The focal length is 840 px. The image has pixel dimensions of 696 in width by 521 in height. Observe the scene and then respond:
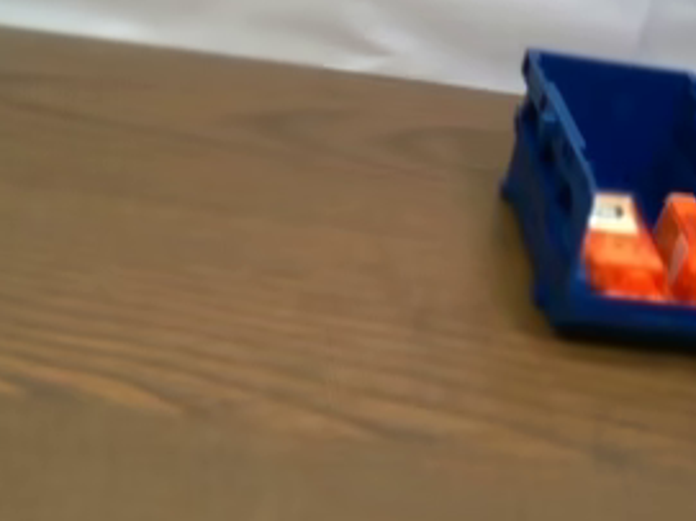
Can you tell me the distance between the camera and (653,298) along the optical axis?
395mm

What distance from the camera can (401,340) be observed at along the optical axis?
0.374 m

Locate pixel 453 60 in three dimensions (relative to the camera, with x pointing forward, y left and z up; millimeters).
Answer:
(586, -74, 142)

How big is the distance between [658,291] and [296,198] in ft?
0.618

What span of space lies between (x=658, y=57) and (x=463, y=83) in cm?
13.5

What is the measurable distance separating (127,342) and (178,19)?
306 millimetres

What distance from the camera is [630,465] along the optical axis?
1.097ft

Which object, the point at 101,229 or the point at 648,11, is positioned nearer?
the point at 101,229

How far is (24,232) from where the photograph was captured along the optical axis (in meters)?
0.397

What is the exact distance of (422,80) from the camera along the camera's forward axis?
598 millimetres

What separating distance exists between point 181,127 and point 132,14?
0.128 metres

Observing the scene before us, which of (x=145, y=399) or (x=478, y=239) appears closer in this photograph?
(x=145, y=399)

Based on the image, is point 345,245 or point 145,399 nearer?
point 145,399

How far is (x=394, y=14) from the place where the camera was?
568mm

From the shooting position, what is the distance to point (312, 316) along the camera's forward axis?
0.378 metres

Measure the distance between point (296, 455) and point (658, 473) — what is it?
14.2 cm

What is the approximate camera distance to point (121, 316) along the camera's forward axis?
1.182 ft

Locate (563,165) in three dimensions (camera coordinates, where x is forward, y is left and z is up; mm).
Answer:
(383, -98, 44)

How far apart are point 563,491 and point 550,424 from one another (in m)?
0.033

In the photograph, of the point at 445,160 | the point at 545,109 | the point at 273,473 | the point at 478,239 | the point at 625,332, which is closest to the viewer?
the point at 273,473

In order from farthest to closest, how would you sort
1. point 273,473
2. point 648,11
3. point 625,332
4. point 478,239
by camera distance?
1. point 648,11
2. point 478,239
3. point 625,332
4. point 273,473

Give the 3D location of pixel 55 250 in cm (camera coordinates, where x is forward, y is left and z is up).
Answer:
(39.0, 13.9, 0.5)

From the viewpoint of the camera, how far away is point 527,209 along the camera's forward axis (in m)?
0.433
